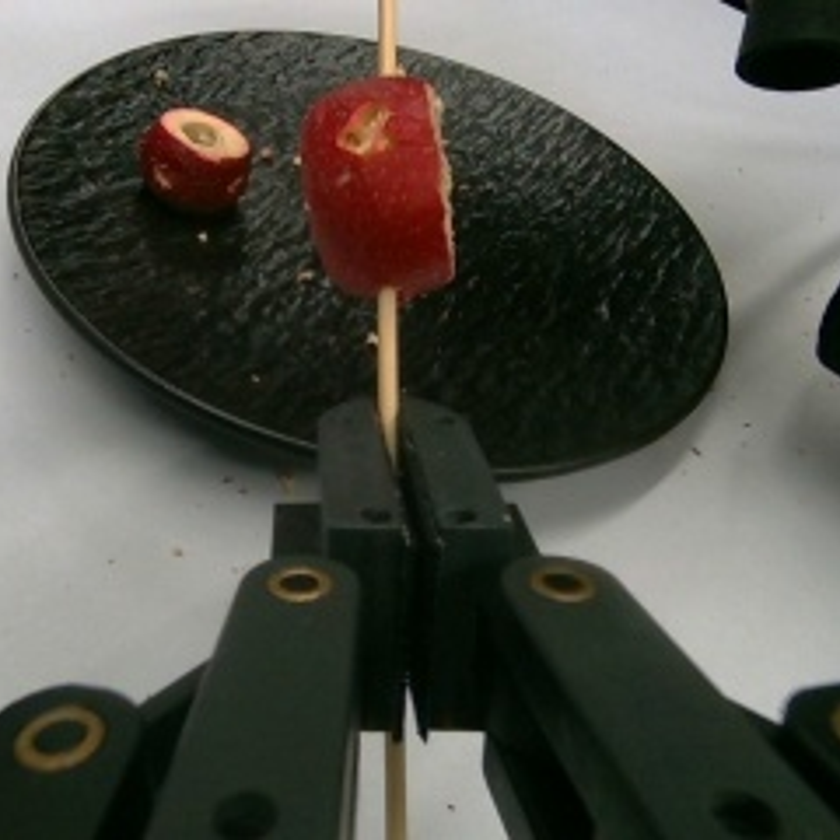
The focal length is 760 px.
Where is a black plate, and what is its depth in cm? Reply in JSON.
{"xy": [561, 344], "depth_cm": 20.9}
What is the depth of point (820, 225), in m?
0.308
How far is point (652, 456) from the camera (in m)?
0.204
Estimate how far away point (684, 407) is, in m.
0.185
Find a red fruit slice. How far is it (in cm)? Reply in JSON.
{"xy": [190, 148], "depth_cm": 20.7}
